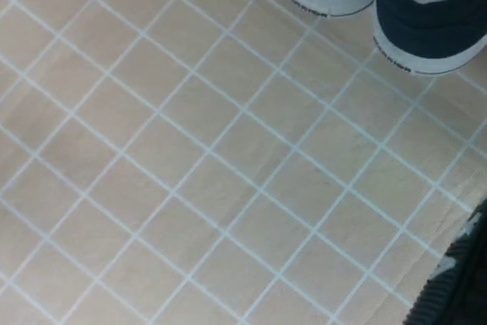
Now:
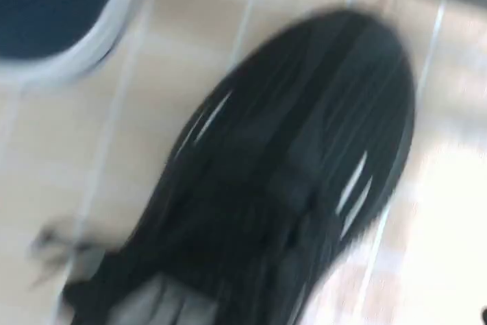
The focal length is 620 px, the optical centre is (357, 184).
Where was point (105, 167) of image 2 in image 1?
[395, 140]
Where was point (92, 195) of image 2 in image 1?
[379, 155]
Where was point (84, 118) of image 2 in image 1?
[393, 105]
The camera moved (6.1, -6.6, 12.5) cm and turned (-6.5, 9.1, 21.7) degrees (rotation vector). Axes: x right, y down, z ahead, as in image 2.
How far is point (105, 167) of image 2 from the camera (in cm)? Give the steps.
In image 1: (395, 140)
Lens distortion: small
Corrected for the turn = (395, 140) rotated by (6.5, -9.1, -21.7) degrees = (266, 77)
Shift in x = 266 - 105 = 161 px
Pixels from centre = 266 - 357 = -91 px
Depth = (focal length · move right - pixels from centre · move ahead) / shift = (620 · 6.1 - (-91) · 12.5) / 161 = (3782 - (-1137.5)) / 161 = 4919.5 / 161 = 30.6 cm
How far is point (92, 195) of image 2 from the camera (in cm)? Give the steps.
In image 1: (379, 155)
Lens distortion: small
Corrected for the turn = (379, 155) rotated by (6.5, -9.1, -21.7) degrees = (256, 97)
Shift in x = 256 - 92 = 164 px
Pixels from centre = 256 - 357 = -101 px
Depth = (focal length · move right - pixels from centre · move ahead) / shift = (620 · 6.1 - (-101) · 12.5) / 164 = (3782 - (-1262.5)) / 164 = 5044.5 / 164 = 30.8 cm
